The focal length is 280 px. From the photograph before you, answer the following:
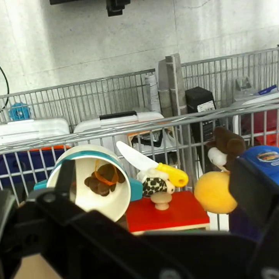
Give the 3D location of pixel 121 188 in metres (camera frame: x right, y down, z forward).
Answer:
(-0.029, 0.077, 0.445)

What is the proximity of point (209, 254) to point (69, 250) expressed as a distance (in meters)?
0.045

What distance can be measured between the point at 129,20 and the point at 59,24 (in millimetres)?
261

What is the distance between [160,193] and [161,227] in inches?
2.31

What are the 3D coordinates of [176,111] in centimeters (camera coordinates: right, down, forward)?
(12.4, -9.8, 99.6)

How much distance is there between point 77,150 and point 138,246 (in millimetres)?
336

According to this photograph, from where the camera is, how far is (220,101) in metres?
1.107

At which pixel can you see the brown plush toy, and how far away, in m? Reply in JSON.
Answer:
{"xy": [104, 185], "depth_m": 0.435}

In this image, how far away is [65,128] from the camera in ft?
2.781

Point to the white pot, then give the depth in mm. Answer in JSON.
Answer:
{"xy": [111, 206], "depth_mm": 449}

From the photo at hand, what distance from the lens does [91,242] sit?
0.270 ft

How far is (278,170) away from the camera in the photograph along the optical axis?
0.415 meters

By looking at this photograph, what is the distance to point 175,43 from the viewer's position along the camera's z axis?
1.110m

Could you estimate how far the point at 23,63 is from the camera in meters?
1.053

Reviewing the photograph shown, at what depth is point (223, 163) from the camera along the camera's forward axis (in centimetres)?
44.7

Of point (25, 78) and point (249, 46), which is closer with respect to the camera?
point (25, 78)

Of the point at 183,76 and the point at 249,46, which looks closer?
the point at 183,76

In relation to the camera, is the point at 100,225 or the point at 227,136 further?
the point at 227,136

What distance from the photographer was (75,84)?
3.319 feet
